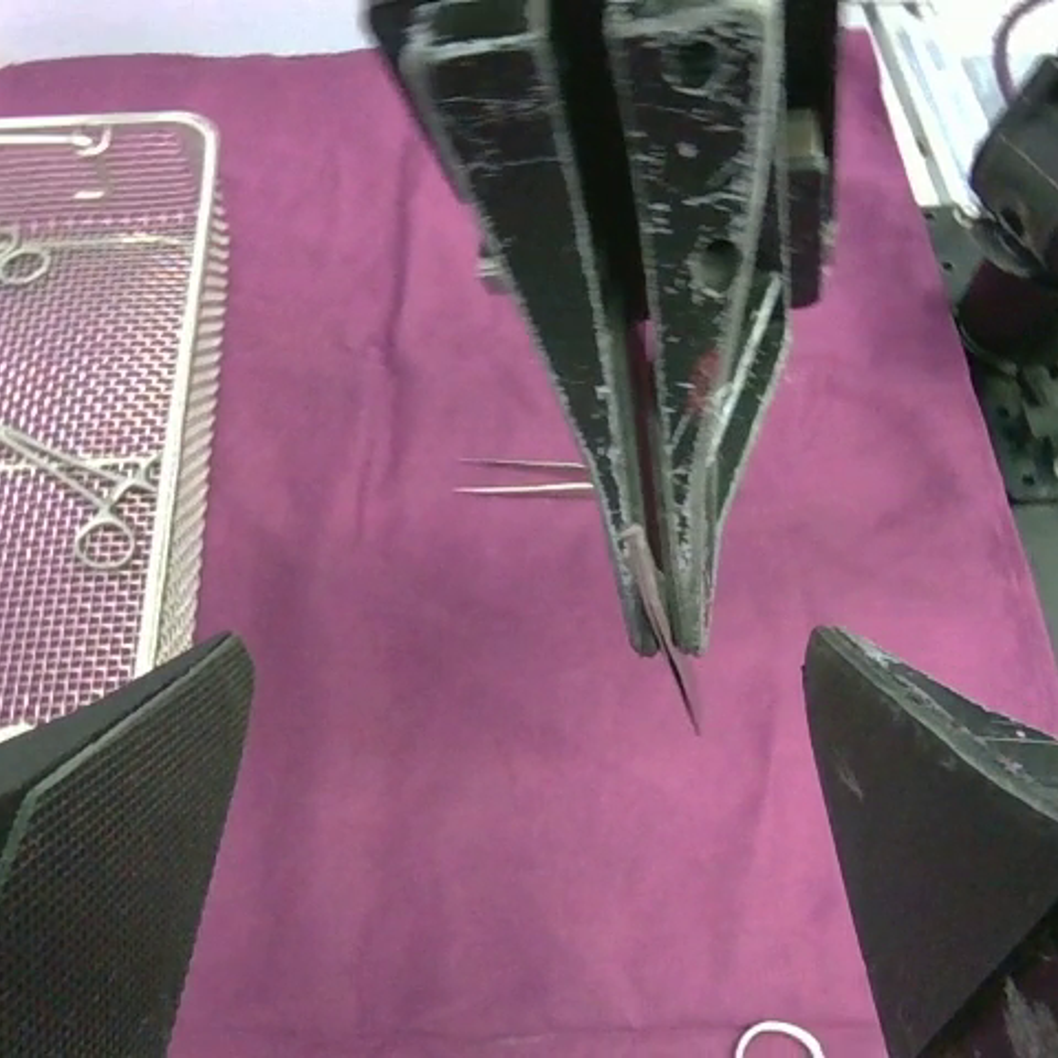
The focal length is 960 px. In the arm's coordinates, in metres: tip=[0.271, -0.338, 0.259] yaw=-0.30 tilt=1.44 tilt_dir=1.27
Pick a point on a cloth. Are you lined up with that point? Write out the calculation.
Cloth: at (527, 871)
Spot straight below the gripper: (552, 929)
Offset right in the image ≈ -0.009 m
Offset up in the image ≈ 0.020 m
Image right, in the arm's axes = (cos(yaw), sin(yaw)) = (cos(-0.30), sin(-0.30)) = (0.955, -0.296)
Image up, in the arm's axes = (-sin(yaw), cos(yaw)) = (0.296, 0.955)
Move = offset right · image right + offset up · image up = -0.009 · (0.955, -0.296) + 0.020 · (0.296, 0.955) = (-0.003, 0.022) m
Goal = tip + move = (0.271, -0.338) + (-0.003, 0.022) = (0.268, -0.316) m
Distance to move = √((-0.003)² + 0.022²) = 0.022 m
Lined up (within 0.02 m)? 0.022 ≥ 0.02, so no
